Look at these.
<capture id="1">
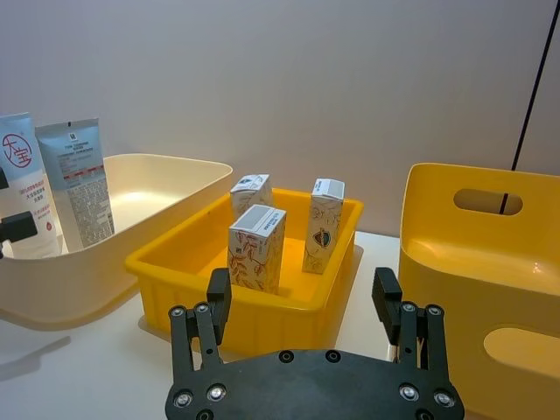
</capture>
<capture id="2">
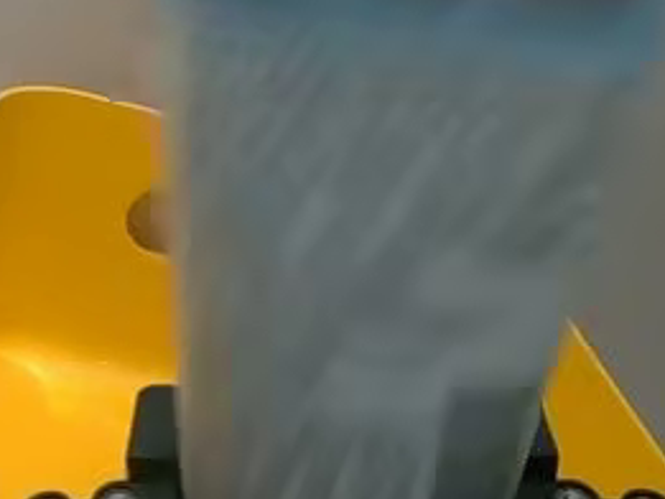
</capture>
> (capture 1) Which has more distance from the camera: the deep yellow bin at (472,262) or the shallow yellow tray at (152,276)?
The deep yellow bin.
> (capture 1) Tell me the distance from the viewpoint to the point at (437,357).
12.8 cm.
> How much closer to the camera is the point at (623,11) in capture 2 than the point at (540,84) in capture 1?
28.0 cm.
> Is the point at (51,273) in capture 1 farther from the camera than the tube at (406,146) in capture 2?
Yes.
